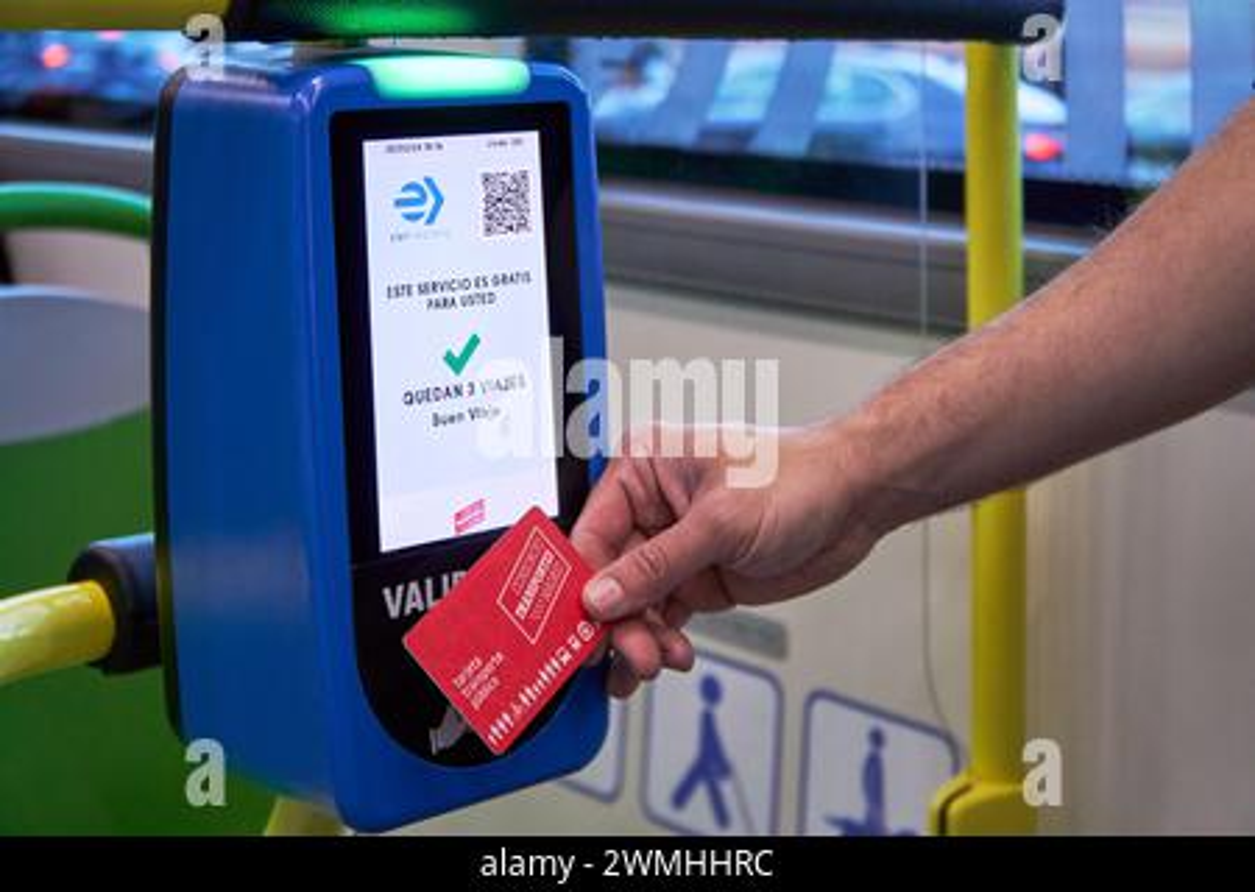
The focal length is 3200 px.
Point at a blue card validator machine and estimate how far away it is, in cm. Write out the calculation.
Location: (361, 402)
Edge pixels: (338, 815), (389, 57)
Span in pixels = sqrt((389 - 338)^2 + (815 - 57)^2) = 760 px
Physical span ≈ 29.3 cm
Distance = focal length * physical span / span in pixels = 3200 * 29.3 / 760 = 123.4 cm
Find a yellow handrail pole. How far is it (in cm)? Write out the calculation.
Location: (994, 514)
Edge pixels: (994, 45), (994, 832)
Span in pixels = 832 - 45 = 787 px
Physical span ≈ 42.4 cm
Distance = focal length * physical span / span in pixels = 3200 * 42.4 / 787 = 172.4 cm
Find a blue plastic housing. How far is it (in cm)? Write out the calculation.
Location: (294, 441)
Edge pixels: (266, 68), (344, 820)
Span in pixels = sqrt((344 - 266)^2 + (820 - 68)^2) = 756 px
Physical span ≈ 29.0 cm
Distance = focal length * physical span / span in pixels = 3200 * 29.0 / 756 = 122.8 cm
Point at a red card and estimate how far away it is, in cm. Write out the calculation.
Location: (508, 631)
Edge pixels: (467, 723), (556, 528)
Span in pixels = sqrt((556 - 467)^2 + (723 - 528)^2) = 214 px
Physical span ≈ 8.5 cm
Distance = focal length * physical span / span in pixels = 3200 * 8.5 / 214 = 127.1 cm
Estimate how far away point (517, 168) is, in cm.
126.0
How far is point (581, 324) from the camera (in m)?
1.294
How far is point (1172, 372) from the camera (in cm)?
134.0
